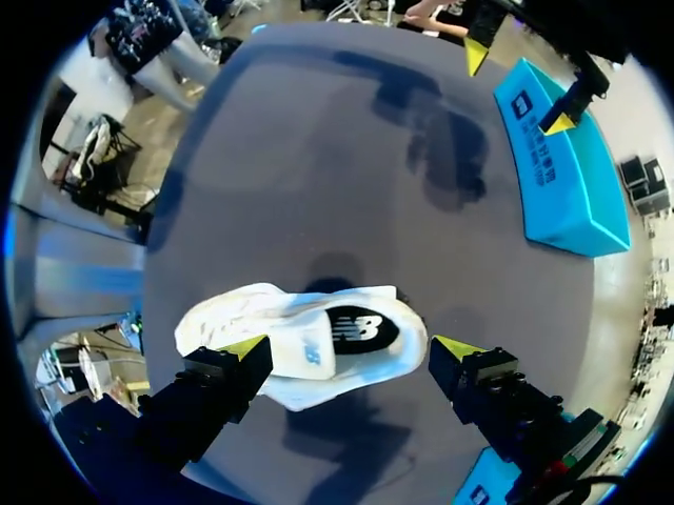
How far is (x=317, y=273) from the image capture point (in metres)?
0.269

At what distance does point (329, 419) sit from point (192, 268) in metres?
0.288

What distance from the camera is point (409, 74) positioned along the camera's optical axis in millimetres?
321

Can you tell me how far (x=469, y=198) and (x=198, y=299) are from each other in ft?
1.385

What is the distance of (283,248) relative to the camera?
0.270 meters

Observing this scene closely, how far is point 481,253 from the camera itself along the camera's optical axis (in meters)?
0.285

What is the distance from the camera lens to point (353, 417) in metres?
0.250

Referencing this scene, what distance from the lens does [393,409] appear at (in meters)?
0.254

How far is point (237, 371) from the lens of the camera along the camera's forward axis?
69 mm

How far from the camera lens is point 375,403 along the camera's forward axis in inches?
10.02

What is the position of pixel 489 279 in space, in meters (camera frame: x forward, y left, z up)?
(0.282, -0.202, -0.030)

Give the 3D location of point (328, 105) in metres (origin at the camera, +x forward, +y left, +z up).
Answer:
(0.299, 0.039, 0.251)

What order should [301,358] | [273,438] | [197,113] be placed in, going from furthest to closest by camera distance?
[197,113], [273,438], [301,358]

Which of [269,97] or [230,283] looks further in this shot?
[269,97]

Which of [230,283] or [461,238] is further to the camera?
[461,238]

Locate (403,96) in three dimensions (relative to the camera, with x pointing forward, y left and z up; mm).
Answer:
(311, -93, 291)

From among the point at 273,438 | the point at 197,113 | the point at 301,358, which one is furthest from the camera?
the point at 197,113

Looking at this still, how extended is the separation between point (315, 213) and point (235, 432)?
0.366 meters

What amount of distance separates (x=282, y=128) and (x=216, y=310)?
275 millimetres

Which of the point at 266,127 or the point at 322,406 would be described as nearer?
the point at 322,406

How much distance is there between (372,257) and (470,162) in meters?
0.231

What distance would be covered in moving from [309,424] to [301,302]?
197 millimetres

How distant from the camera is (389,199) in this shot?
0.935 feet
